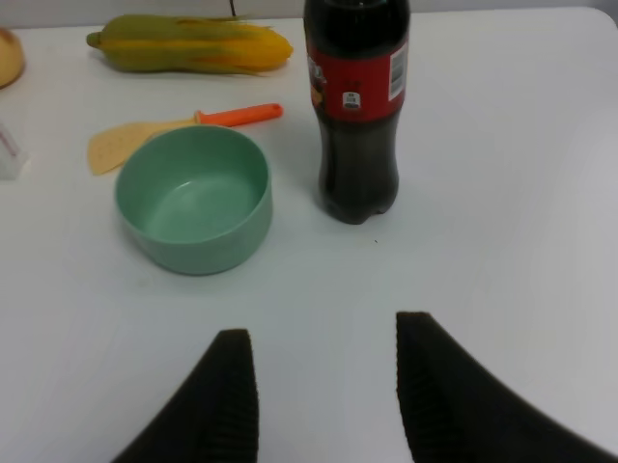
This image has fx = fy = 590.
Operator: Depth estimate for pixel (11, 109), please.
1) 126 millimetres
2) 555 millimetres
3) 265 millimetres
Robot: 2) 555 millimetres
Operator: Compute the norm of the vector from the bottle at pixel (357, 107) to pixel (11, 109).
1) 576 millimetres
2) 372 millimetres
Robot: 2) 372 millimetres
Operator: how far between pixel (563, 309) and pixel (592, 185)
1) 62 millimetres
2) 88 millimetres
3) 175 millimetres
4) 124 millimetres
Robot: 4) 124 millimetres
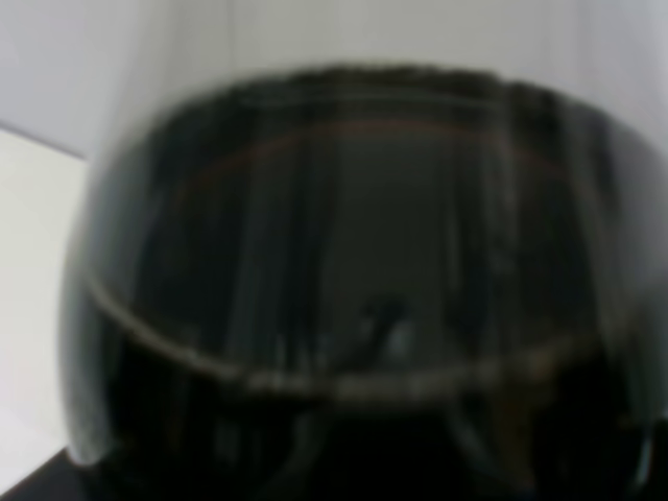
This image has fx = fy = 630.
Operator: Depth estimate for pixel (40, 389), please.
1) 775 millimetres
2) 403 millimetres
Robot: 2) 403 millimetres
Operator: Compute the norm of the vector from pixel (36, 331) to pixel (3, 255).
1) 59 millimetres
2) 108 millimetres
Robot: 2) 108 millimetres
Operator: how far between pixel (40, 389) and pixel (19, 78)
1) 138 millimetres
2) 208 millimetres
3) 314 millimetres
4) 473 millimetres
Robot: 3) 314 millimetres
